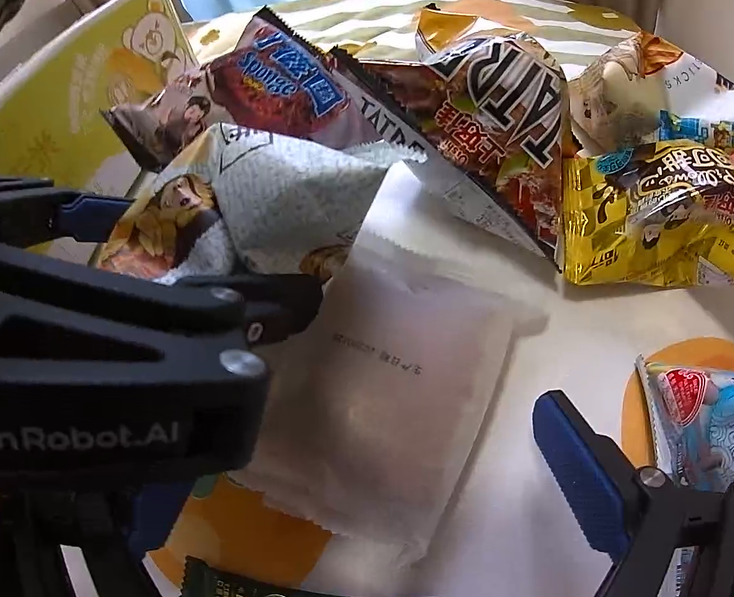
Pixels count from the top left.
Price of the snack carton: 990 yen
How far away does the spot at pixel (356, 392) sit from the point where this was shot? (Unit: metres) A rough figure will do.
Answer: 0.11
Find the depth of the point @ (537, 550). (Unit: metres) A rough figure will do.
Answer: 0.10
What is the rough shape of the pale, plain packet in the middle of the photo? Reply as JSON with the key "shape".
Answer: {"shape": "rectangular"}
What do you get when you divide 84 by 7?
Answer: Dividing 84 by 7 gives 12.
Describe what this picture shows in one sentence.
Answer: A robot gripper with dark blue pads reaches over a light surface scattered with snack packets, including a pale, plain one in the middle and a shiny yellow one to the right.
Where along the depth axis is the spot at pixel (632, 351), counting from the camera? (Unit: metres) A rough figure will do.
Answer: 0.13
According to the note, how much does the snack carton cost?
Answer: The snack carton costs 990 yen.
